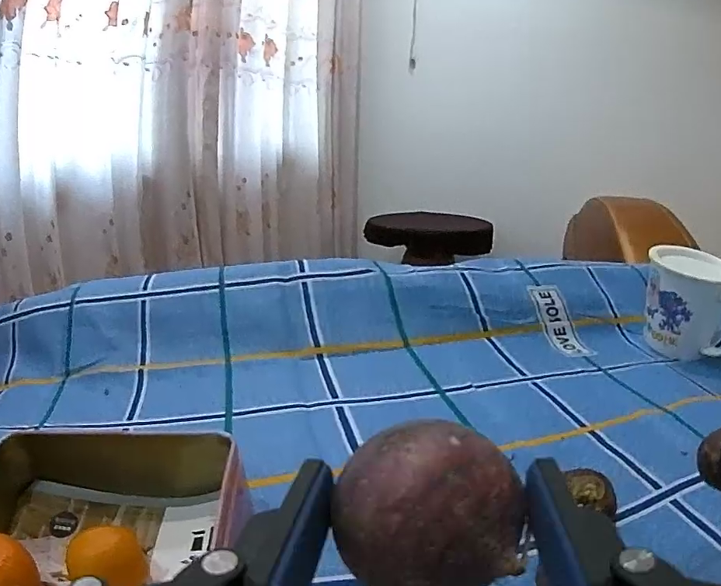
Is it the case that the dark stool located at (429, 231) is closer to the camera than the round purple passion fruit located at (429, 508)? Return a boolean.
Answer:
False
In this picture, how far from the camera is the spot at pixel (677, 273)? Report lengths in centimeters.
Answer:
Roughly 37 centimeters.
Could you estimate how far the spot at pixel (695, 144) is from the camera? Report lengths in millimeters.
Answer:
Roughly 1989 millimeters.
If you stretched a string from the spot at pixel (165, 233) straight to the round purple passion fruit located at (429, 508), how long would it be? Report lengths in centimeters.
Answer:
Roughly 143 centimeters.
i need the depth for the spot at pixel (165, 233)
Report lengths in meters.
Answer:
Roughly 1.36 meters.
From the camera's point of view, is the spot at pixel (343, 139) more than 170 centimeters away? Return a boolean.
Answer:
True
